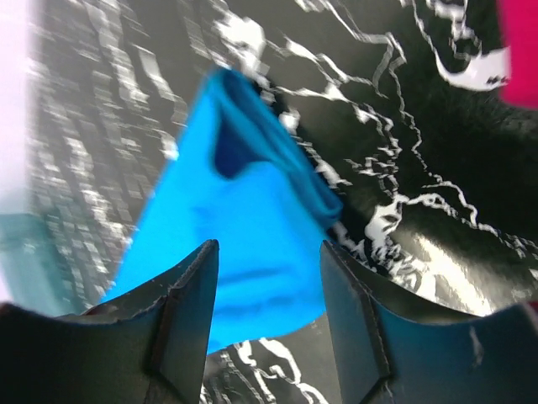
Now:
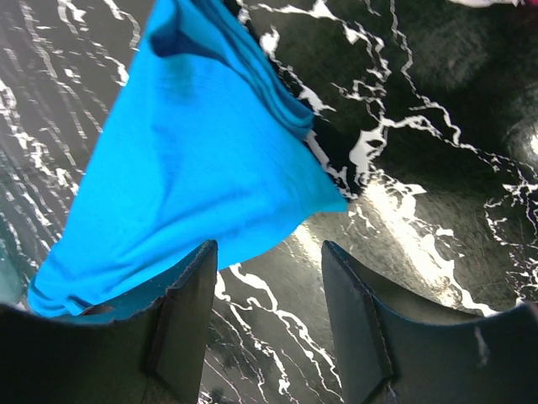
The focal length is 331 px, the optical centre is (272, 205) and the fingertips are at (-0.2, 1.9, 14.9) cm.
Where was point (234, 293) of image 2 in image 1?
[259, 359]
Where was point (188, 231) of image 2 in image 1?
[221, 298]
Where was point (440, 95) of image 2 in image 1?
[452, 173]
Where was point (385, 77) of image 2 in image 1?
[396, 155]
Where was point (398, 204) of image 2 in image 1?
[416, 282]
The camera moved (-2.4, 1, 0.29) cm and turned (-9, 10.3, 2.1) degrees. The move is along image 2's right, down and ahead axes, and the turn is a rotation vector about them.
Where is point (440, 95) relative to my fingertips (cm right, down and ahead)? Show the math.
Same point in image 1: (452, 173)
Lens distortion: small
Without the rotation = (452, 173) rotated by (9, -10.3, -2.1) degrees = (383, 118)
Disparity in x = 383 - 440 = -57 px
Pixels from centre = 383 - 272 = 111 px
Depth = (focal length · move right - pixels from centre · move ahead) / disparity = (331 · (-2.4) - 111 · 0.29) / (-57) = (-794.4 - 32.19) / (-57) = -826.59 / (-57) = 14.5 cm
Right of the camera ≈ 7.5 cm
Down from the camera ≈ -4.9 cm
Offset = (right, down, depth) - fingertips = (7.5, -4.9, 14.5) - (-0.2, 1.9, 14.9) = (7.7, -6.8, -0.4) cm
Between the fingers? no
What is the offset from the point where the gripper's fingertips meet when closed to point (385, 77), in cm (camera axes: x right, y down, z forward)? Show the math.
Same point in image 1: (396, 155)
Lens distortion: small
Without the rotation = (396, 155) rotated by (9, -10.3, -2.1) degrees = (332, 100)
Disparity in x = 332 - 385 = -53 px
Pixels from centre = 332 - 272 = 60 px
Depth = (focal length · move right - pixels from centre · move ahead) / disparity = (331 · (-2.4) - 60 · 0.29) / (-53) = (-794.4 - 17.4) / (-53) = -811.8 / (-53) = 15.3 cm
Right of the camera = (x - centre x) · depth / focal length = (385 - 272) · 15.3 / 331 = 5.2 cm
Down from the camera = (y - centre y) · depth / focal length = (77 - 205) · 15.3 / 331 = -5.9 cm
Offset = (right, down, depth) - fingertips = (5.2, -5.9, 15.3) - (-0.2, 1.9, 14.9) = (5.4, -7.8, 0.4) cm
Between the fingers? no
